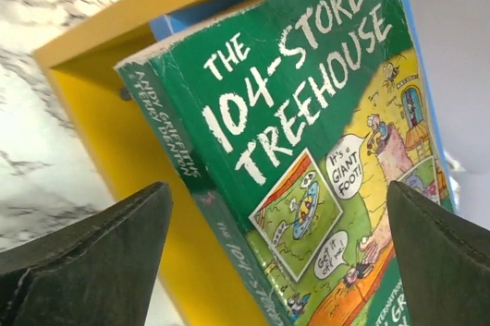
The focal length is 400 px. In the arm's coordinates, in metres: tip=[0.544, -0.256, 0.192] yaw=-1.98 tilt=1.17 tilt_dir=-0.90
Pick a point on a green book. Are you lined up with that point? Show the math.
Green book: at (278, 94)
Where the gripper would land if lowered straight down: (278, 191)
Offset right in the image ≈ -0.003 m
Offset up in the image ≈ 0.036 m
Image right, in the arm's axes = (cos(yaw), sin(yaw)) = (cos(-1.98), sin(-1.98)) = (-0.398, -0.917)
Image up, in the arm's axes = (-sin(yaw), cos(yaw)) = (0.917, -0.398)
Move = offset right * image right + offset up * image up = -0.003 * (-0.398, -0.917) + 0.036 * (0.917, -0.398) = (0.034, -0.012) m
Target = tip + move = (0.544, -0.256) + (0.034, -0.012) = (0.578, -0.268) m
Distance to move = sqrt(0.034^2 + (-0.012)^2) = 0.036 m
Lined up (within 0.02 m)? 0.036 >= 0.02, so no
